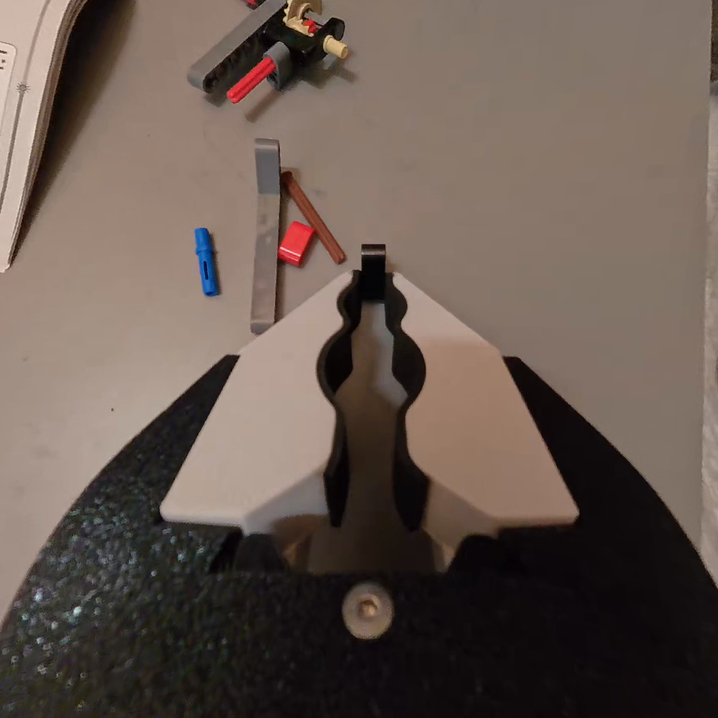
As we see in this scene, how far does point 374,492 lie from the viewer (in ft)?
0.464

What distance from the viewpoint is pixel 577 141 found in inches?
6.70

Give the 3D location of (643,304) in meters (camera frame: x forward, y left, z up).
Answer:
(0.161, -0.113, 0.023)

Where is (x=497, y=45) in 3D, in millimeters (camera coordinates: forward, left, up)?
(175, -63, 142)

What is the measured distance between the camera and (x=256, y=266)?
0.468 ft

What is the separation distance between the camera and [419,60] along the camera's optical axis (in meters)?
0.170

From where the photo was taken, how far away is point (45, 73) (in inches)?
5.35

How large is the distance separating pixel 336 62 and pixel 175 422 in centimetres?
16.3

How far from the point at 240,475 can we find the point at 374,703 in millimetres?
37

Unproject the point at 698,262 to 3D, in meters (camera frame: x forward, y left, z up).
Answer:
(0.166, -0.140, 0.041)

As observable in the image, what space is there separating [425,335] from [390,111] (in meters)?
0.115

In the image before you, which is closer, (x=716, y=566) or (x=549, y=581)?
(x=549, y=581)

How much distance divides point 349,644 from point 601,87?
0.228m

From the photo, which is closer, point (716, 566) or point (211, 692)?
point (211, 692)

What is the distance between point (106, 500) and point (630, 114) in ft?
0.765

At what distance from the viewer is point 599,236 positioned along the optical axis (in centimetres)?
16.4

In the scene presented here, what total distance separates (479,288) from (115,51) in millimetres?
171

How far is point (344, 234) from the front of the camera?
0.155 meters

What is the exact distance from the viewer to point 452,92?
169 mm

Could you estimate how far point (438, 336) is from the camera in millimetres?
102
